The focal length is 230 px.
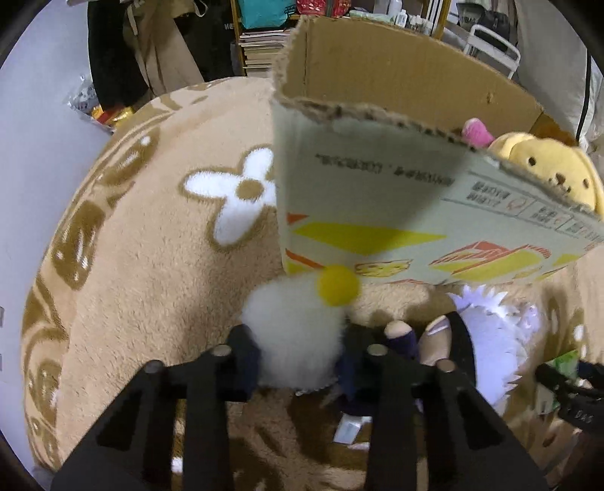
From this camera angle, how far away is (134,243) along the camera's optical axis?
0.148 meters

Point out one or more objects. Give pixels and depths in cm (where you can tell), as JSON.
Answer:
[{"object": "cardboard box", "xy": [378, 196], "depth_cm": 5.8}, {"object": "pink plush", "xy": [476, 132], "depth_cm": 13.4}, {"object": "yellow ball", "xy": [339, 286], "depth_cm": 10.3}, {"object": "white fluffy plush toy", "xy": [294, 332], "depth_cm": 9.2}, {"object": "yellow bear plush", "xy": [555, 169]}]

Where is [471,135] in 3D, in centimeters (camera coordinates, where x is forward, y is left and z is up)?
(13.9, -14.4, 9.3)

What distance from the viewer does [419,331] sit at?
0.126 m

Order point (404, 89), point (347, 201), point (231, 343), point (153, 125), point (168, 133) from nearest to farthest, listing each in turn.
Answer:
point (347, 201)
point (231, 343)
point (404, 89)
point (168, 133)
point (153, 125)

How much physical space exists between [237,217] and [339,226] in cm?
9.9

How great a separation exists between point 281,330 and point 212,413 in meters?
0.048

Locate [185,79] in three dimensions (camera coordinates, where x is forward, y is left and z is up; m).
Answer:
(0.621, 0.417, 0.615)

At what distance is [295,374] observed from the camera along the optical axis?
0.291 ft

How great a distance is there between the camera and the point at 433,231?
7.1 cm

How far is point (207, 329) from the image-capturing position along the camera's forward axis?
4.88 inches

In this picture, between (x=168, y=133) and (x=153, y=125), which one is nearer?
(x=168, y=133)

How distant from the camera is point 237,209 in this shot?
15.8cm

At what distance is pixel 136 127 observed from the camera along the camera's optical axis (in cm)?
23.5

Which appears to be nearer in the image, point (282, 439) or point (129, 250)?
point (282, 439)

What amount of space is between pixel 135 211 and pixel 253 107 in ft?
0.518

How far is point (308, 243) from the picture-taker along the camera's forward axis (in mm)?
88

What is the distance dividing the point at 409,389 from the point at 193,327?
0.119 m
